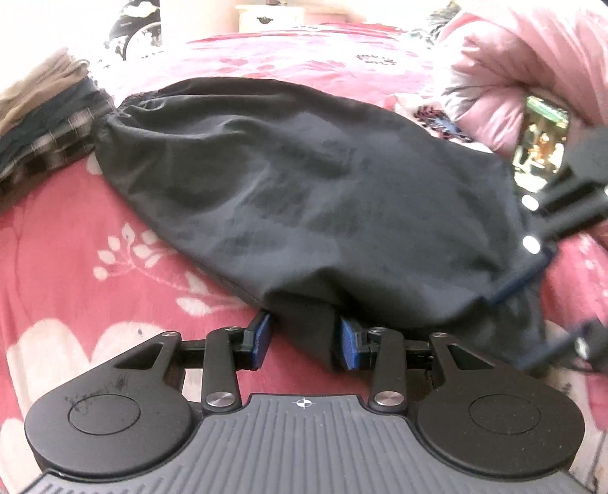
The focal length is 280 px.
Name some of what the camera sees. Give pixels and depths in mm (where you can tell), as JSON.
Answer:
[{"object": "black garment", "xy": [304, 179]}, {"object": "lit phone screen", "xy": [542, 141]}, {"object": "pink quilt", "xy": [513, 68], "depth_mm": 256}, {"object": "red flowered bedsheet", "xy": [95, 304], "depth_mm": 180}]

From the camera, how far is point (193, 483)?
0.116 ft

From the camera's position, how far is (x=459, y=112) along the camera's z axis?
35.6 centimetres

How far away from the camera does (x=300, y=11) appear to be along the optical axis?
1.017 m

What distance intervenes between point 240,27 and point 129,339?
1.730 metres

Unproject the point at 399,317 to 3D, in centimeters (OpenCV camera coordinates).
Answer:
(5.0, 3.5, 14.6)

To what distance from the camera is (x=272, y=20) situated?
109.1cm

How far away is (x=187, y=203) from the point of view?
211 millimetres

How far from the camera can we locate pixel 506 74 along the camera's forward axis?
0.883 ft

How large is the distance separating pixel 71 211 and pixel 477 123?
1.800ft

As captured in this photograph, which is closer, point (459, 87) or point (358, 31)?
point (459, 87)

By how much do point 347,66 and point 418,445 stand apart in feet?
2.324

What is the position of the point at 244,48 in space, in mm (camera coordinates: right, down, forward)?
(-176, -570, 631)

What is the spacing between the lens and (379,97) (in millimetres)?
441

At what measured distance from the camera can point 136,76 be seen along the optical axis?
51.2 cm

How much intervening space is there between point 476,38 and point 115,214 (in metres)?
0.500

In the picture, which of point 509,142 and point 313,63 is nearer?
point 509,142
